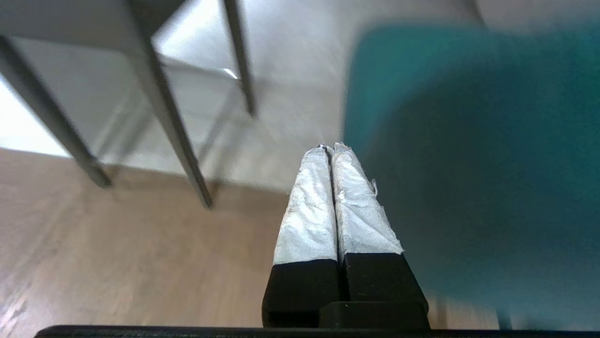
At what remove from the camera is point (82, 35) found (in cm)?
50.6

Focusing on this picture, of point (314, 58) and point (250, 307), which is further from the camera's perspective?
point (314, 58)

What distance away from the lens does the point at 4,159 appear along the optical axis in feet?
3.408

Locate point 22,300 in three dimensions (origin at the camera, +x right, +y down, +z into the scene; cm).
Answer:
(-72.8, 32.8, 79.3)

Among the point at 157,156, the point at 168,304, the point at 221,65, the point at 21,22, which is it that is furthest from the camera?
the point at 221,65

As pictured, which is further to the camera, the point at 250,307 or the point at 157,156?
the point at 157,156

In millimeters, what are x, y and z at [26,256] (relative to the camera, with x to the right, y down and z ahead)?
(-778, 231, 856)

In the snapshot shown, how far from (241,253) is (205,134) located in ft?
1.596

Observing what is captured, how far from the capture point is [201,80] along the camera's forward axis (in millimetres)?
1302

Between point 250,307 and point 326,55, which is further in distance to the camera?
point 326,55

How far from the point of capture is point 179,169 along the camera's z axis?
1037 millimetres

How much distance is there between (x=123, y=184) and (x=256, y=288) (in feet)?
1.851

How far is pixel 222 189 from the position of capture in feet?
3.275

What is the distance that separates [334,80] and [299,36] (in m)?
0.372

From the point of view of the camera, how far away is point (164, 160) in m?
1.059

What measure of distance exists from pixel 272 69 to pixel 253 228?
77.1cm

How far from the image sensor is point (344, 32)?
1558 mm

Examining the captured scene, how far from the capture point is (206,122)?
116.9 cm

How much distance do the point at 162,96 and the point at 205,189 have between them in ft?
1.186

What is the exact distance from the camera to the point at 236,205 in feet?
3.176

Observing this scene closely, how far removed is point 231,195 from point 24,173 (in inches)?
27.68

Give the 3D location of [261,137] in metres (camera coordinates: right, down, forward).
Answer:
(-0.146, -0.136, 1.132)

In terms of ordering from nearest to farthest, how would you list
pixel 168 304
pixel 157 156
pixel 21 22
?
pixel 21 22 < pixel 168 304 < pixel 157 156
